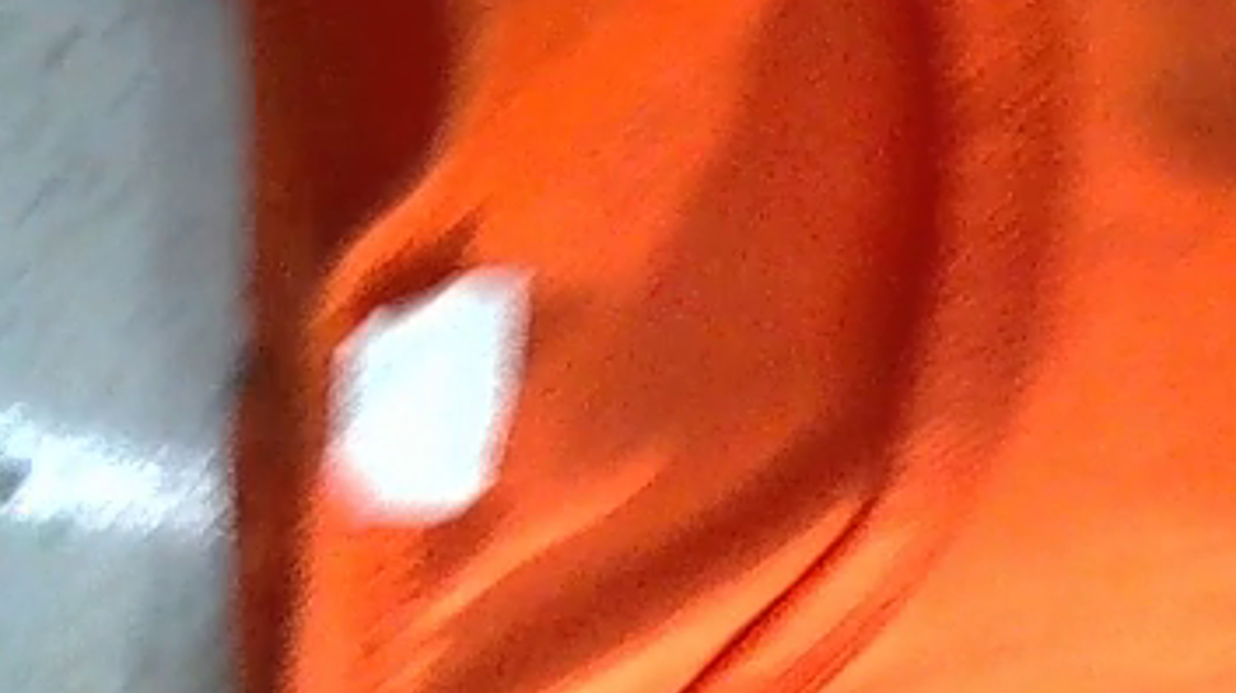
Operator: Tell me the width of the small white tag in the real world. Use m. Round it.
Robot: 0.02 m.
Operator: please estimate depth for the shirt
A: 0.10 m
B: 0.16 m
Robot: B: 0.16 m
